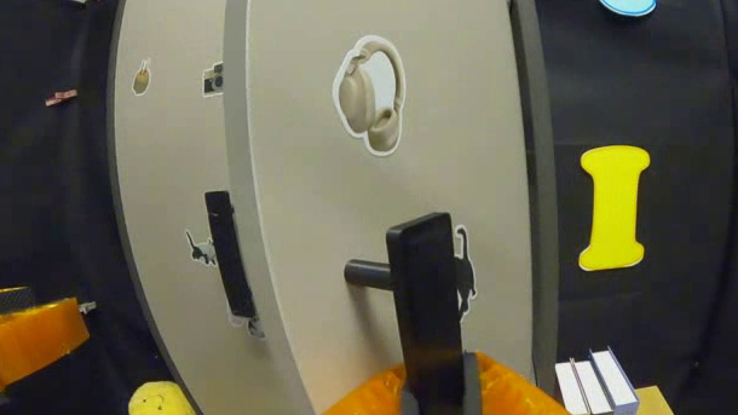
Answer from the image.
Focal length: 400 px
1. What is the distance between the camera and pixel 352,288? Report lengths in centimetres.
~15.0 cm
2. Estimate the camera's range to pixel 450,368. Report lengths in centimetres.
~12.4 cm
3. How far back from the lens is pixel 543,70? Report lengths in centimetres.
~25.6 cm
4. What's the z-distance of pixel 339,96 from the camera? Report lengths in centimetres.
~14.4 cm
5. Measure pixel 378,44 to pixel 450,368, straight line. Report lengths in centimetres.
~15.2 cm
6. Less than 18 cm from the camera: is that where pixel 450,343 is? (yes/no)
yes
